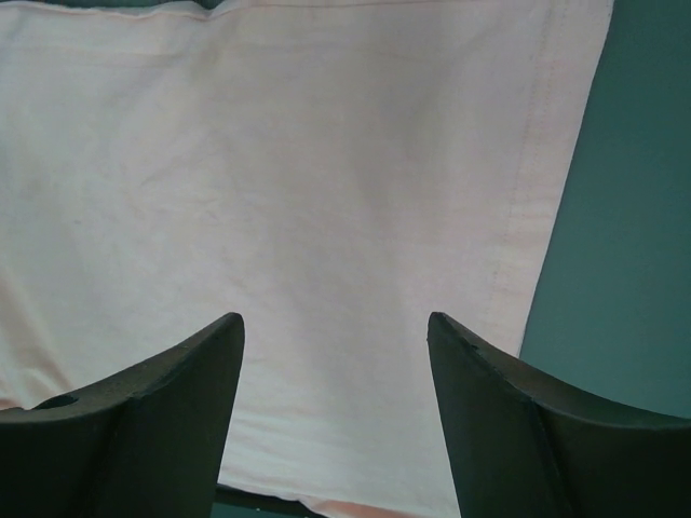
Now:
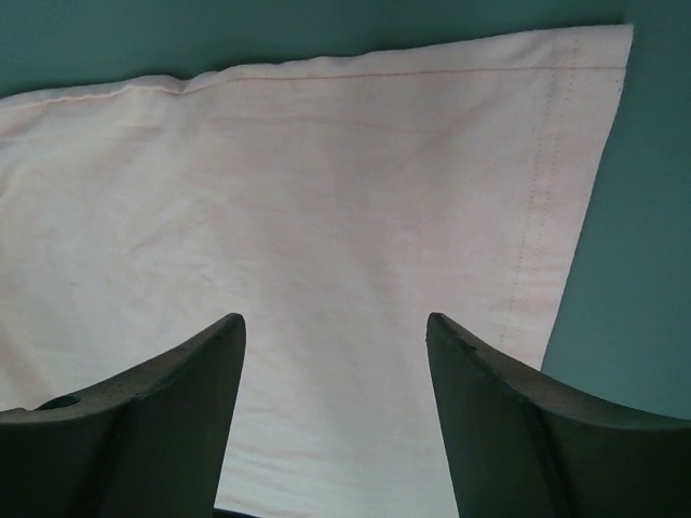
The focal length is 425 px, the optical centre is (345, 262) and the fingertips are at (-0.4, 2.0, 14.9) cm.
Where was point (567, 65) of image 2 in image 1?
out of view
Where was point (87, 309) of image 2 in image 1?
[90, 249]
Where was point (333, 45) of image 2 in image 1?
out of view
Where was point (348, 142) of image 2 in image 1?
[359, 71]
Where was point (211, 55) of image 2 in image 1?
out of view
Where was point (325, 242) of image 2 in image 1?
[331, 173]
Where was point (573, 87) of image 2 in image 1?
[568, 13]
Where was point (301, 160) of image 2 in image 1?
[314, 88]
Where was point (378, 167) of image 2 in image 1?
[385, 96]
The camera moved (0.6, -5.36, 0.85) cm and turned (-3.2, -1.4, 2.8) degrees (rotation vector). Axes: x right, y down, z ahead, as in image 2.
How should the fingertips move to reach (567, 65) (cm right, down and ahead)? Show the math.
Match in image 1: out of view, so can't triangulate
Estimated depth ≈ 16.4 cm
Right of the camera ≈ 8.7 cm
Down from the camera ≈ -7.7 cm
Offset = (right, down, depth) - fingertips = (8.7, -7.7, 16.4) - (-0.4, 2.0, 14.9) = (9.1, -9.7, 1.5) cm
Is that point where the fingertips would close? no
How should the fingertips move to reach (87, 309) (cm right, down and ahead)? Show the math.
Match in image 1: (90, 249)
Lens distortion: small
With the camera's turn undone = (90, 249) rotated by (3.2, 1.4, -2.8) degrees = (102, 238)
Shift in y = 238 - 309 = -71 px
Pixels from centre = 238 - 262 = -24 px
Depth = (focal length · move down - pixels from centre · move ahead) / shift = (425 · (-5.36) - (-24) · 0.85) / (-71) = (-2278 - (-20.4)) / (-71) = -2257.6 / (-71) = 31.8 cm
Right of the camera ≈ -19.5 cm
Down from the camera ≈ 3.5 cm
Offset = (right, down, depth) - fingertips = (-19.5, 3.5, 31.8) - (-0.4, 2.0, 14.9) = (-19.1, 1.5, 16.9) cm
Is that point where the fingertips would close? no
